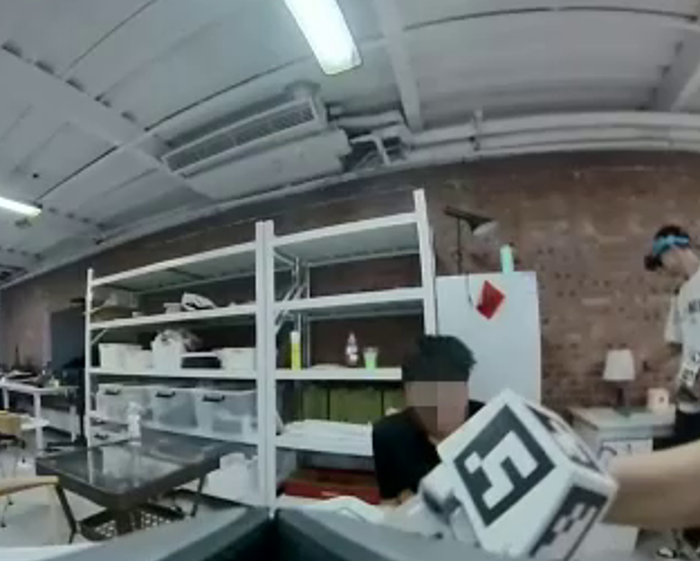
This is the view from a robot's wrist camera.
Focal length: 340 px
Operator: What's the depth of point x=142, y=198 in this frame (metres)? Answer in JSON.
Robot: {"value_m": 3.328}
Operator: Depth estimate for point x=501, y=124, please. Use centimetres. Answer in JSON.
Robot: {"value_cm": 230.0}
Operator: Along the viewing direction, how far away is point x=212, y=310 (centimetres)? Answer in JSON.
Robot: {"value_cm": 236.3}
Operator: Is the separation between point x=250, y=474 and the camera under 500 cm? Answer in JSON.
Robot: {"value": true}
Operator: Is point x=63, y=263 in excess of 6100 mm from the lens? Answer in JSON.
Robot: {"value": false}
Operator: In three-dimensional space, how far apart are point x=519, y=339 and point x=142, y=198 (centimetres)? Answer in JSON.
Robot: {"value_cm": 374.6}
